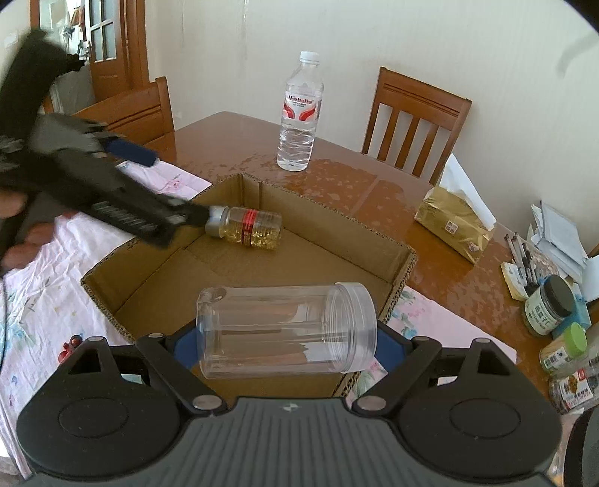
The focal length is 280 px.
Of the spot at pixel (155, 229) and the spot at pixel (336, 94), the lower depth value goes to the spot at pixel (155, 229).
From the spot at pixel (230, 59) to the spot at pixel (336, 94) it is 0.647 m.
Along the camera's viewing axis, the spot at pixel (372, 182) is 0.500 m out.
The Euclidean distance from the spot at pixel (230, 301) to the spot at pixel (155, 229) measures 0.057 m.
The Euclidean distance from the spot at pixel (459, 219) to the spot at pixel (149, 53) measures 2.135 m.
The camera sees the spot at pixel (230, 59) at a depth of 1.216 m.
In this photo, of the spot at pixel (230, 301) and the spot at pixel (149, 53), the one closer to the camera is the spot at pixel (230, 301).
